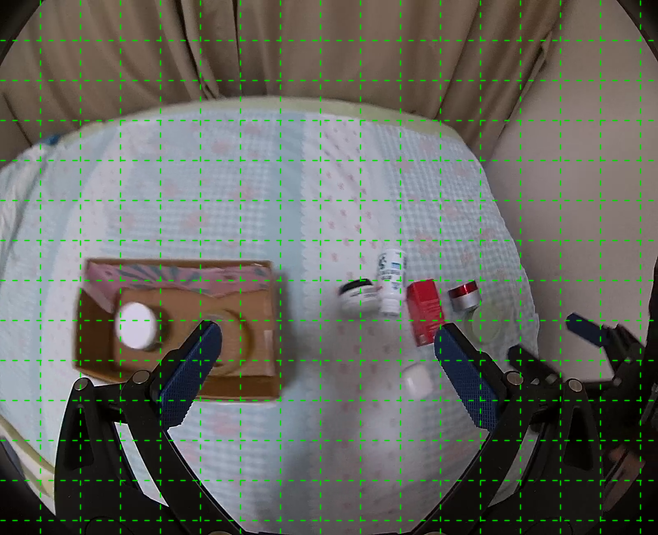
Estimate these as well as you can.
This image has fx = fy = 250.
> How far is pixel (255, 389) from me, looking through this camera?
about 27.3 cm
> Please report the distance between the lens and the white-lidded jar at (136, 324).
about 28.2 cm
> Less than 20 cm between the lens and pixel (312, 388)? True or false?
false
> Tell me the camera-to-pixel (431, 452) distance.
about 28.9 cm
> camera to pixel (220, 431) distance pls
about 27.7 cm
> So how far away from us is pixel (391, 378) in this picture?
about 35.0 cm
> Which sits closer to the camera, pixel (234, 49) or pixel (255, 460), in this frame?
pixel (255, 460)
